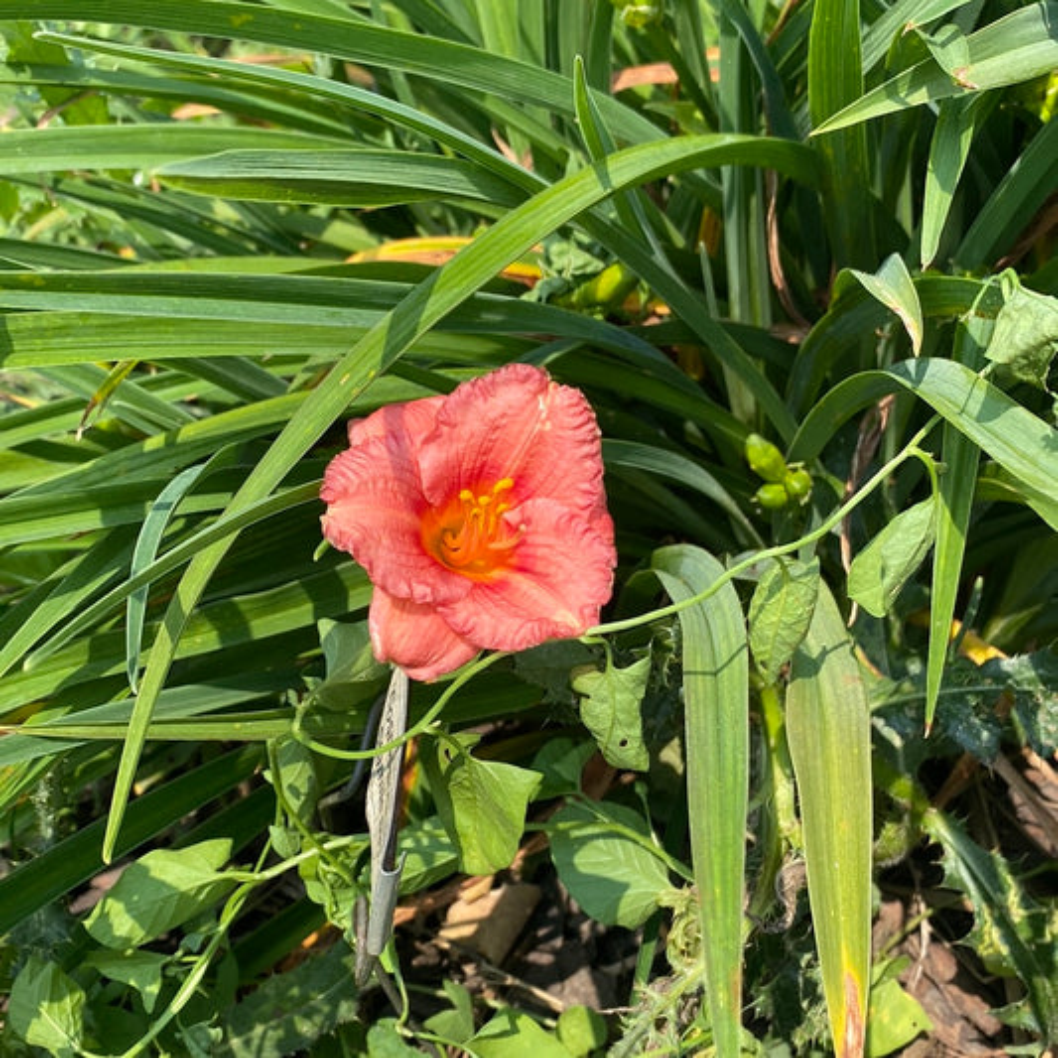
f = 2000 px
Operator: Where along the depth axis is the grass-like leaf at (834, 812), counting from the camera in centimeters?
Robot: Around 66.9 cm.
Operator: Where along the depth axis is the pink daylily flower, counting from the camera in centimeters?
Robot: Around 67.2 cm.
Operator: Where along the depth axis is the long green leaf at (405, 334), counting from the camera in centimeters?
Robot: Around 66.5 cm.
Operator: Where along the depth axis is the surface at (886, 785), counting from the camera in centimeters?
Robot: Around 77.2 cm.
Operator: Where along the depth axis is the plant label stake, counting from the camera in centimeters?
Robot: Around 63.7 cm.
Operator: Where along the depth axis is the daylily petal at (515, 441), counting from the camera in centimeters?
Robot: Around 66.0 cm.
